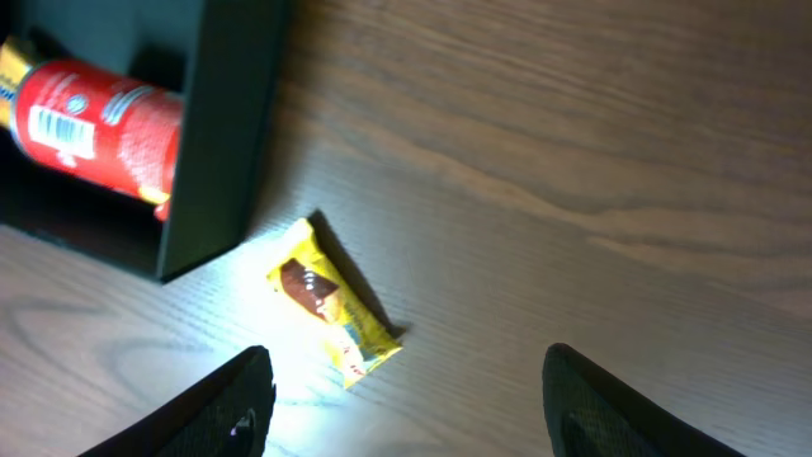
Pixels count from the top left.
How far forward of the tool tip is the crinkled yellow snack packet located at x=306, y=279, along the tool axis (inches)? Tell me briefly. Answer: Roughly 6.3 in.
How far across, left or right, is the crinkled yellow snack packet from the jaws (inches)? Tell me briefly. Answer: 2.5 in left, roughly.
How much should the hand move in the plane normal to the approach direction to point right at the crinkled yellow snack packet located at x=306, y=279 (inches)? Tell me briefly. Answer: Move 2.5 in left and 2.9 in down.
